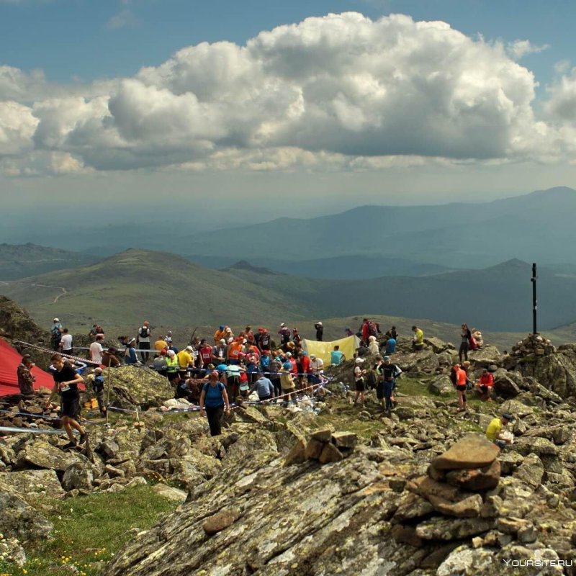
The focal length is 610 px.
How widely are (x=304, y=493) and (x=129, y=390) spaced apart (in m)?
20.2

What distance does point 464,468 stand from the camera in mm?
7551

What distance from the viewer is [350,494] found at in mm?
8812

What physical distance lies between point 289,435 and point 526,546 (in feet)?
41.0

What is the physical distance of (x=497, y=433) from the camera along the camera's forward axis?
726 inches

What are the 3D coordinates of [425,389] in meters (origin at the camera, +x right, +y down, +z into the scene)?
(7.64, 5.67, 34.19)

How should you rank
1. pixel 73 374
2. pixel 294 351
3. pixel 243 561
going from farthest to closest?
pixel 294 351 → pixel 73 374 → pixel 243 561

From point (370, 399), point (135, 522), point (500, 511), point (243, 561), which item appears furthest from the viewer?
point (370, 399)

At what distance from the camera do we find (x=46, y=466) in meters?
17.0

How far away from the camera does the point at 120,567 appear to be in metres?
10.3

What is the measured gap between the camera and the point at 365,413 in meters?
28.2

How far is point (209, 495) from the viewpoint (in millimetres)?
11367

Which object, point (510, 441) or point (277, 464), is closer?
point (277, 464)

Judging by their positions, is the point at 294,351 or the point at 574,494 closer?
the point at 574,494

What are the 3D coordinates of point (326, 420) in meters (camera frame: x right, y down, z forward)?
(1.65, 5.65, 26.28)

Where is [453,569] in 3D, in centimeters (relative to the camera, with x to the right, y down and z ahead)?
(176, 299, 653)

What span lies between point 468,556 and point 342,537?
1872mm

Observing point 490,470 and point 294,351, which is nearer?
point 490,470

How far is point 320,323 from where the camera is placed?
46.6 meters

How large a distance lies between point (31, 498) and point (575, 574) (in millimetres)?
12731

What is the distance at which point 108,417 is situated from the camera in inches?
986

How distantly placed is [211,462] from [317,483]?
9494mm

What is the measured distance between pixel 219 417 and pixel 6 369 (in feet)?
38.9
